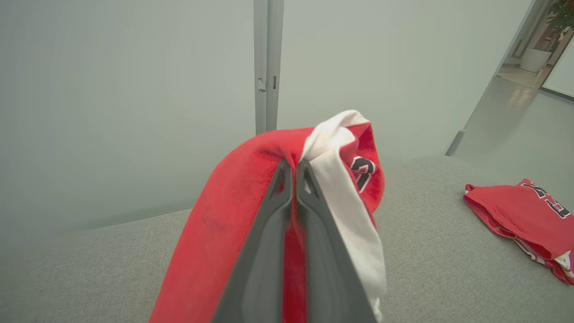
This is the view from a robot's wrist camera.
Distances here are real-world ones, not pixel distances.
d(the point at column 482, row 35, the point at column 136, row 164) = 122.2cm
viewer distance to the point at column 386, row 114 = 82.3cm
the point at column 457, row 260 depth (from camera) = 32.3cm
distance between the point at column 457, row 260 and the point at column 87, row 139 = 77.0cm
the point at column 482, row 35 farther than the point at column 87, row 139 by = 27.2cm
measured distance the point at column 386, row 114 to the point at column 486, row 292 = 64.4cm
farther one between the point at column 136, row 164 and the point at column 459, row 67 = the point at column 459, row 67
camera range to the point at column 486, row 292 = 28.6cm
